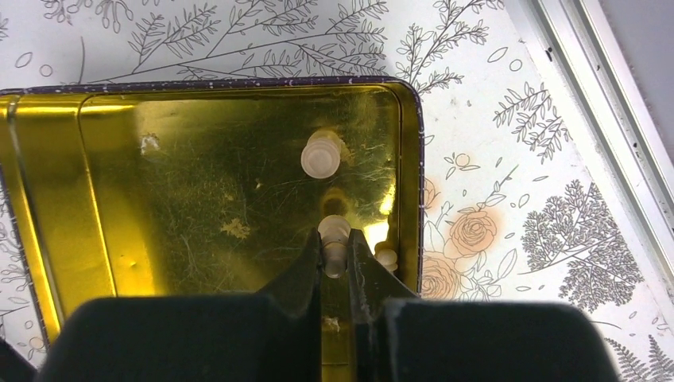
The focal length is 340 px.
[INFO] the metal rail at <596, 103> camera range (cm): 20.0
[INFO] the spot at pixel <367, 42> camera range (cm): 17.4
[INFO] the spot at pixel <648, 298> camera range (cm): 21.3
